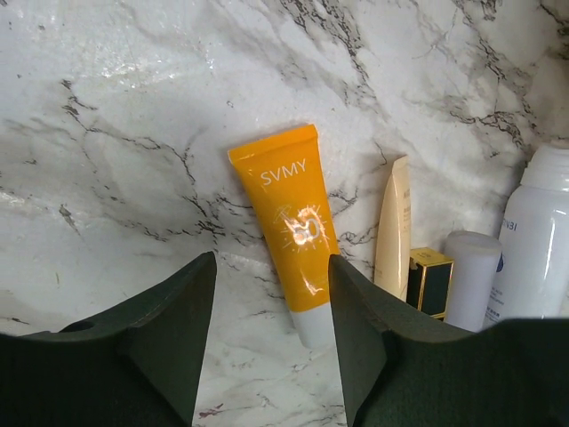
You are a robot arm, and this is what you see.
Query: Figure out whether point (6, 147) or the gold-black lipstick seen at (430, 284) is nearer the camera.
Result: point (6, 147)
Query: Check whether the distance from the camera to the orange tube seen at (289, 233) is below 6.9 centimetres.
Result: no
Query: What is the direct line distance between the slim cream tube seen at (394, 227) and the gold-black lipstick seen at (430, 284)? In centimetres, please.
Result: approx. 4.4 centimetres
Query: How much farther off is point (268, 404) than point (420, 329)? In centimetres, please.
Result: approx. 14.7 centimetres
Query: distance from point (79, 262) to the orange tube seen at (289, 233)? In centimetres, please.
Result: approx. 9.8 centimetres
